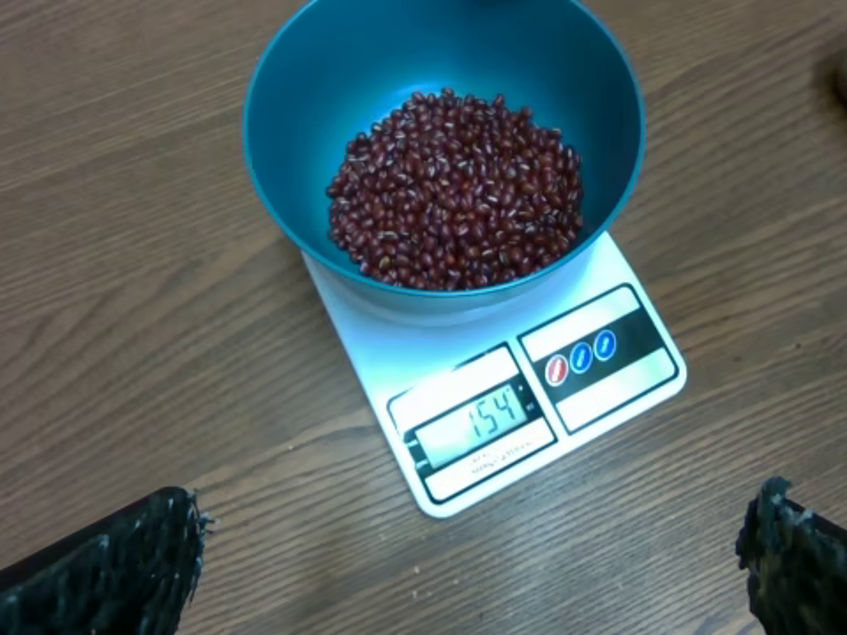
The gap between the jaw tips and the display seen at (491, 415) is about 0.192 m.
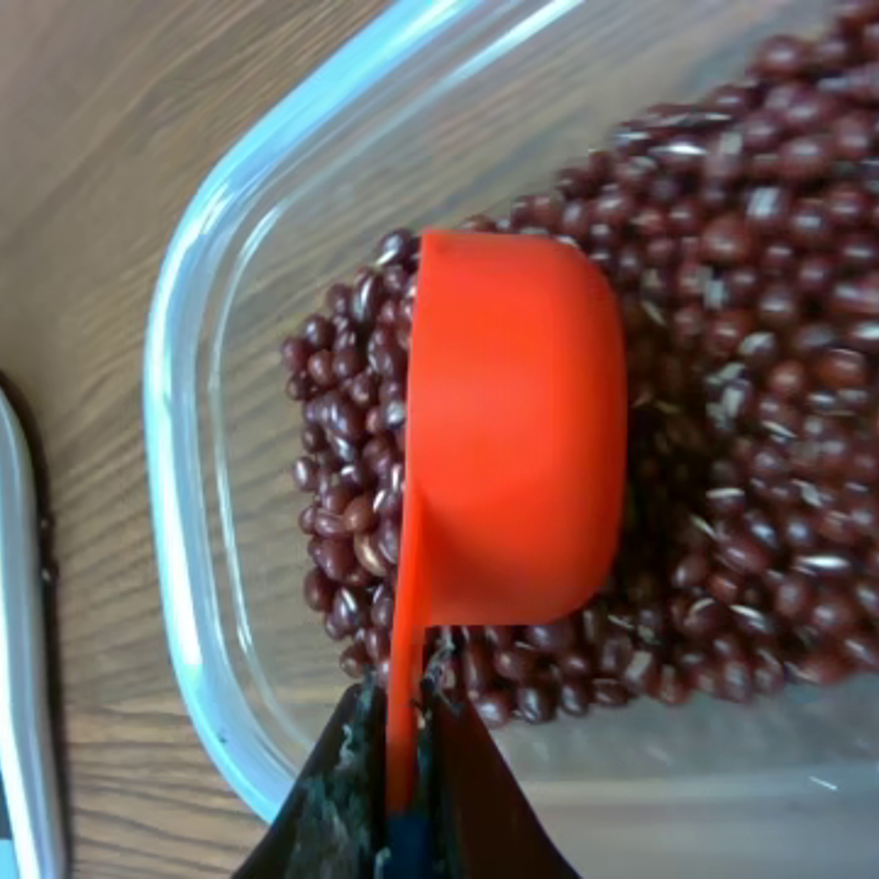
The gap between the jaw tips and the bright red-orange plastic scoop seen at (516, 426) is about 0.038 m.
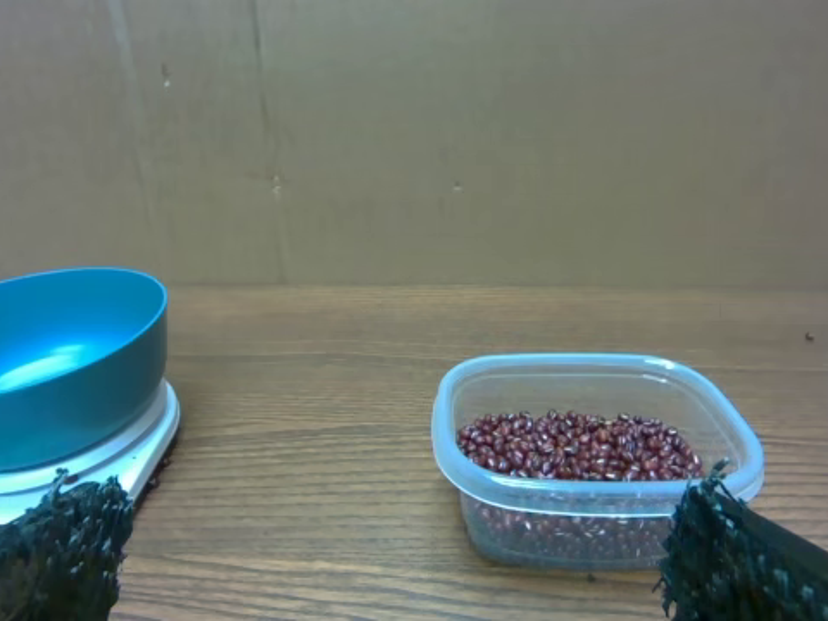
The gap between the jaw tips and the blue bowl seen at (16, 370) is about 0.409 m.
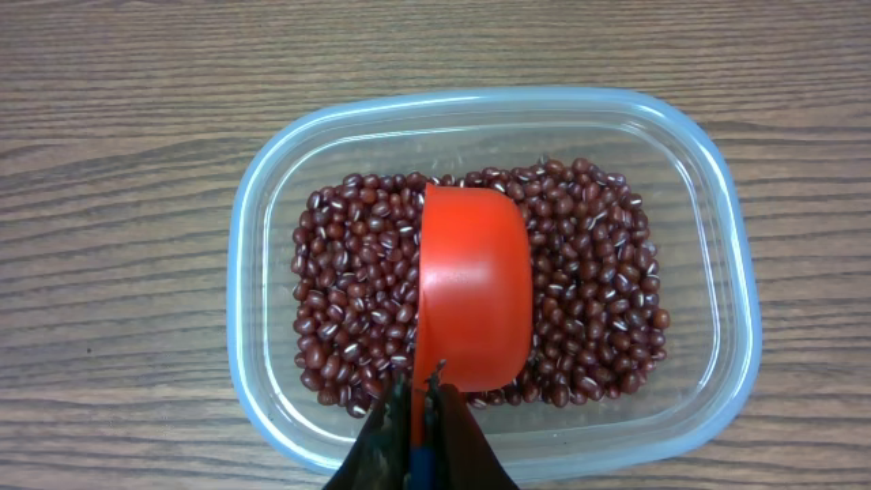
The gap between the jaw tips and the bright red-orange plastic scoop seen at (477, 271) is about 0.030 m.
